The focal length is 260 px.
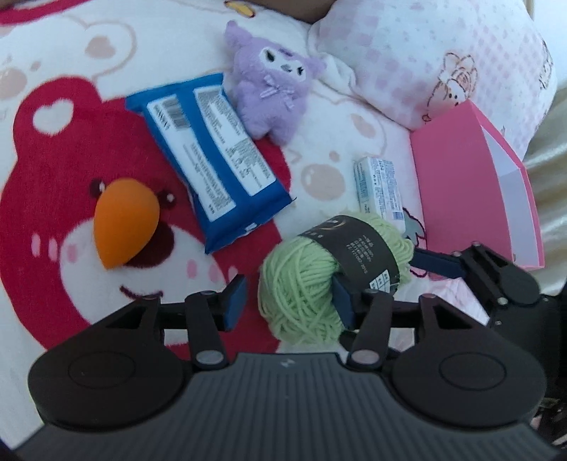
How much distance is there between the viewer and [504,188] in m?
0.401

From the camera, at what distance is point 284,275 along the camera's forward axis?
145 mm

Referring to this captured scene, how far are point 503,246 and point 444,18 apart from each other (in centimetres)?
29.0

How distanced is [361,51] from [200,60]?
174 mm

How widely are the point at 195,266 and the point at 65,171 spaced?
11.5 cm

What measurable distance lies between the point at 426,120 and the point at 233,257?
0.326 m

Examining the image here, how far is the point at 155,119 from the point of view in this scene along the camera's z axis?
0.473 feet

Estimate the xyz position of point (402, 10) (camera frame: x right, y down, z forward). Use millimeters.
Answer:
(138, -248, 220)

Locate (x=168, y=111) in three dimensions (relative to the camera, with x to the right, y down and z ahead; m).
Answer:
(-0.076, -0.069, 0.150)

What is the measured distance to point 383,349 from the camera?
61 millimetres

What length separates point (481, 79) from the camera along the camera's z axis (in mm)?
294

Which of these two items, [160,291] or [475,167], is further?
[475,167]

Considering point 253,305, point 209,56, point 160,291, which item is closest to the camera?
point 160,291

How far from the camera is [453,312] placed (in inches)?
2.95

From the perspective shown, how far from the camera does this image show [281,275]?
145 millimetres

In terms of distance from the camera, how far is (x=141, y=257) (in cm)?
14.7

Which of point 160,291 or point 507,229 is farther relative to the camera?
point 507,229

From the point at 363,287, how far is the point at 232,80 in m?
0.200

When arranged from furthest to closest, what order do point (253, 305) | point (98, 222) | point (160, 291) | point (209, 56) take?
point (209, 56) → point (253, 305) → point (160, 291) → point (98, 222)

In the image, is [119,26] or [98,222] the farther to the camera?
[119,26]

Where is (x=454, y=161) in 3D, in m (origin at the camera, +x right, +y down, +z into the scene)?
(0.198, -0.067, 0.261)

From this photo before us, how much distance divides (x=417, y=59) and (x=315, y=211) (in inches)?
9.19

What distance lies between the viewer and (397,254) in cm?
17.7
